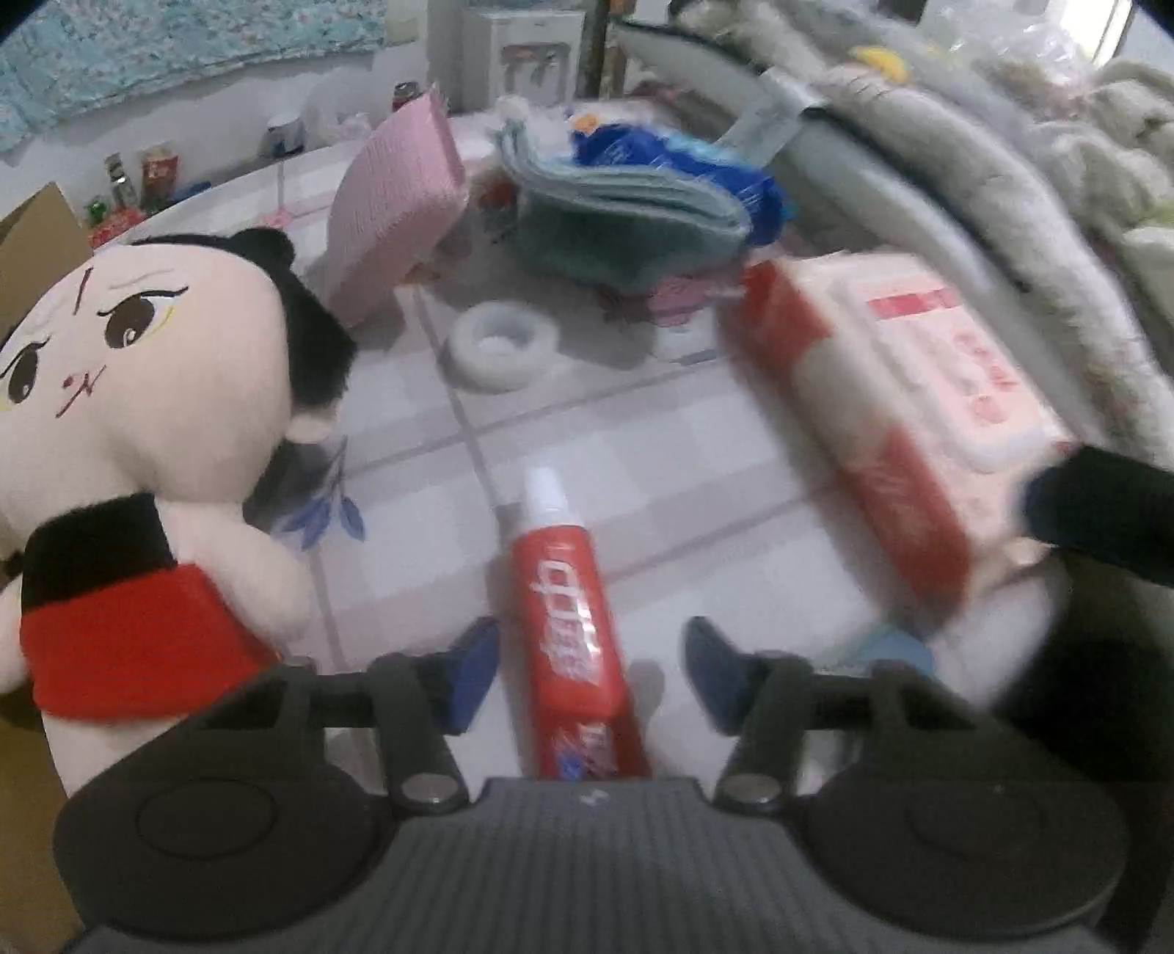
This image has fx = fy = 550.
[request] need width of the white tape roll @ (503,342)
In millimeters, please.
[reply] About 52 mm
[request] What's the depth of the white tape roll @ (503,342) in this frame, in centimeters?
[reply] About 25.1 cm
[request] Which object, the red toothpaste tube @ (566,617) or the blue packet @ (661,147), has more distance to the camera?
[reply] The blue packet
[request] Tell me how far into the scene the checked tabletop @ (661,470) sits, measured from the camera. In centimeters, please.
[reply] About 22.8 cm
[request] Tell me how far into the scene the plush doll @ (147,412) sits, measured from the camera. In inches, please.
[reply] About 4.2 in
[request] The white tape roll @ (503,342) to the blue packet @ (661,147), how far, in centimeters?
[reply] About 15.0 cm
